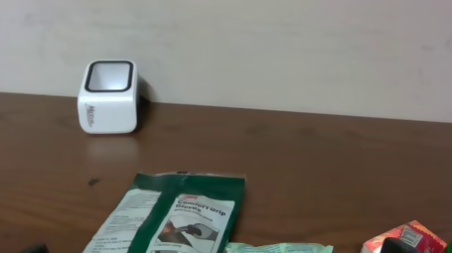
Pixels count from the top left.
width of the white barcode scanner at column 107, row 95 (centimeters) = 9
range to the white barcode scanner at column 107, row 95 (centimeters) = 49
